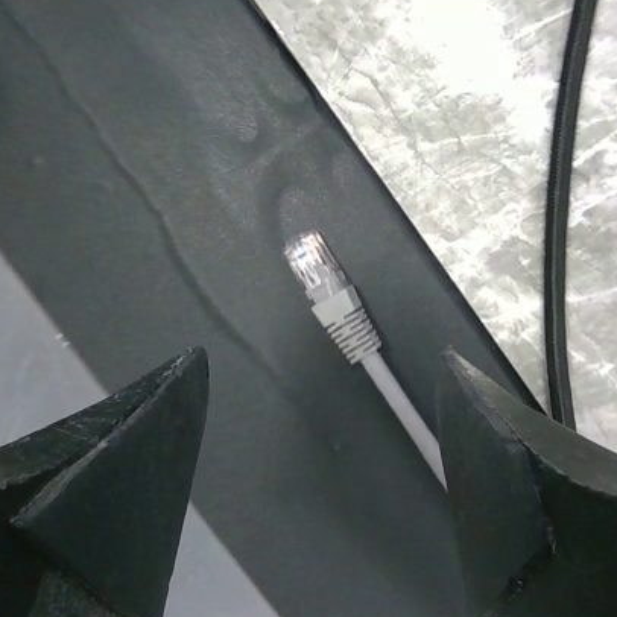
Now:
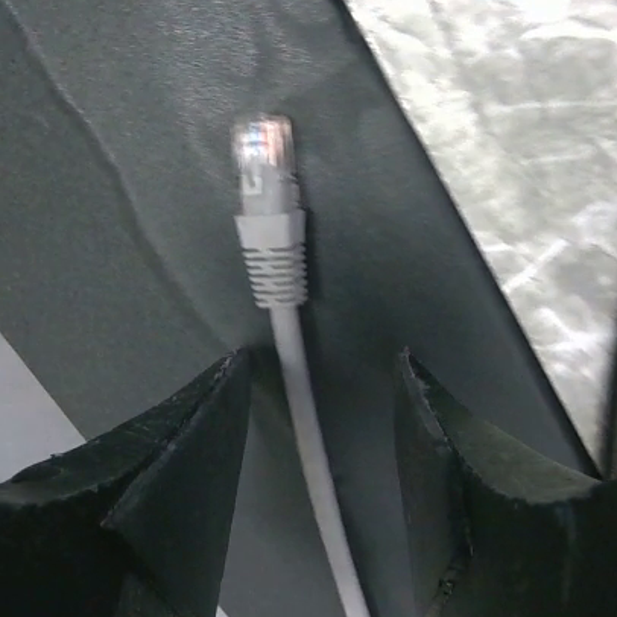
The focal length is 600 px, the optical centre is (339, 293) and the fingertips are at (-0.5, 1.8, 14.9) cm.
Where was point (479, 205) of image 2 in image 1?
[424, 215]
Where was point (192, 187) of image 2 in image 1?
[215, 222]
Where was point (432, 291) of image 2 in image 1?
[398, 283]
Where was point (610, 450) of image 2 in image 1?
[553, 399]
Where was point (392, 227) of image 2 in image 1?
[363, 237]
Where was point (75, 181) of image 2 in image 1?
[131, 226]
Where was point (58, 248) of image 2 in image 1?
[118, 277]
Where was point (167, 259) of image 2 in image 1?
[199, 276]
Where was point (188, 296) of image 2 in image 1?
[216, 304]
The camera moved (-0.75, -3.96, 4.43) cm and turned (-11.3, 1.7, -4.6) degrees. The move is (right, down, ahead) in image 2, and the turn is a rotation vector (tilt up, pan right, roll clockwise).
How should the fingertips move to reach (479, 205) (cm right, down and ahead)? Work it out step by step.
Same point in image 1: (424, 215)
Lens distortion: small
Corrected for the turn = (424, 215) rotated by (11.3, -1.7, 4.6) degrees = (420, 97)
Parallax in y = 97 − 205 = -108 px
Pixels from centre = 97 − 293 = -196 px
Depth = (focal length × move down − pixels from centre × move ahead) ÷ parallax = (600 × (-3.96) − (-196) × 4.43) ÷ (-108) = (-2376 − (-868.28)) ÷ (-108) = -1507.72 ÷ (-108) = 14.0 cm
Right of the camera = (x − centre x) × depth ÷ focal length = (479 − 339) × 14.0 ÷ 600 = 3.3 cm
Down from the camera = (y − centre y) × depth ÷ focal length = (205 − 293) × 14.0 ÷ 600 = -2.1 cm
Offset = (right, down, depth) − fingertips = (3.3, -2.1, 14.0) − (-0.5, 1.8, 14.9) = (3.8, -3.9, -0.9) cm
Between the fingers? no
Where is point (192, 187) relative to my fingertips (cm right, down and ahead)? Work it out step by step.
Same point in image 1: (215, 222)
Lens distortion: small
Corrected for the turn = (215, 222) rotated by (11.3, -1.7, 4.6) degrees = (201, 85)
Parallax in y = 85 − 187 = -102 px
Pixels from centre = 85 − 293 = -208 px
Depth = (focal length × move down − pixels from centre × move ahead) ÷ parallax = (600 × (-3.96) − (-208) × 4.43) ÷ (-102) = (-2376 − (-921.44)) ÷ (-102) = -1454.56 ÷ (-102) = 14.3 cm
Right of the camera = (x − centre x) × depth ÷ focal length = (192 − 339) × 14.3 ÷ 600 = -3.5 cm
Down from the camera = (y − centre y) × depth ÷ focal length = (187 − 293) × 14.3 ÷ 600 = -2.5 cm
Offset = (right, down, depth) − fingertips = (-3.5, -2.5, 14.3) − (-0.5, 1.8, 14.9) = (-3.0, -4.3, -0.6) cm
Between the fingers? no
